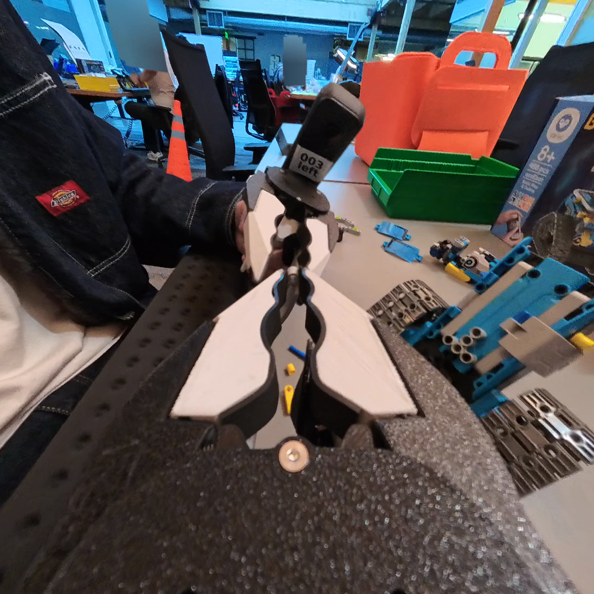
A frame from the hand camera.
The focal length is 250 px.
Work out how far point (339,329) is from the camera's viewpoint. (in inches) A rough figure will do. Looking through the camera, point (339,329) is about 4 inches away.
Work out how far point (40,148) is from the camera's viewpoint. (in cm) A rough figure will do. The distance from the camera to point (40,148) is 23 centimeters.
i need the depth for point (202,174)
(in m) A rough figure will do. Along the camera's viewing axis, point (202,174) is 2.89 meters out.
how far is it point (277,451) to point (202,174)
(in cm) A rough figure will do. The distance from point (277,451) to point (202,174) is 337 centimeters.
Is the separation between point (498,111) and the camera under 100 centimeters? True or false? True.
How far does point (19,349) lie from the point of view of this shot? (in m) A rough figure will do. The camera is separated from point (19,349) by 0.23 meters.
